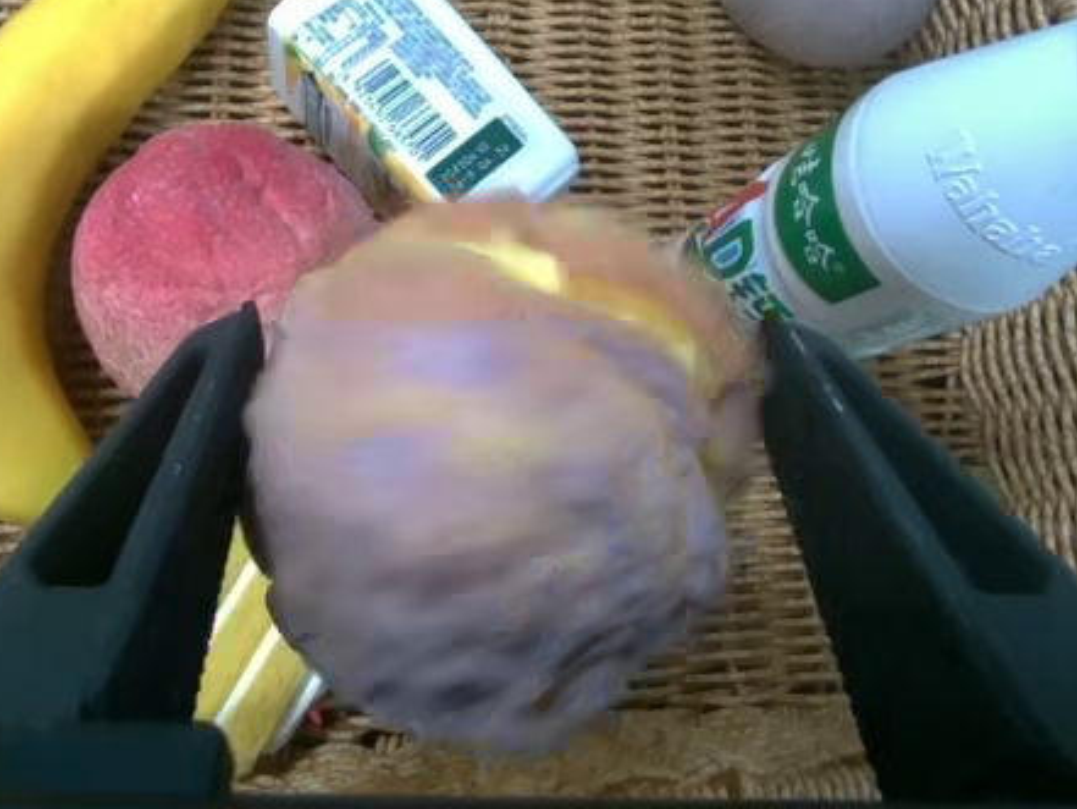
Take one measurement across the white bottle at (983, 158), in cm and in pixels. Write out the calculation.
Actual span ≈ 4.6 cm
Opposite edges: (939, 62), (1043, 291)
Apparent span = √((1043 - 939)² + (291 - 62)²) = 252 px
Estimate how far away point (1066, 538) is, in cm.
22.2
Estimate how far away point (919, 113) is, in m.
0.140
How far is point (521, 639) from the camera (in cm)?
8.0
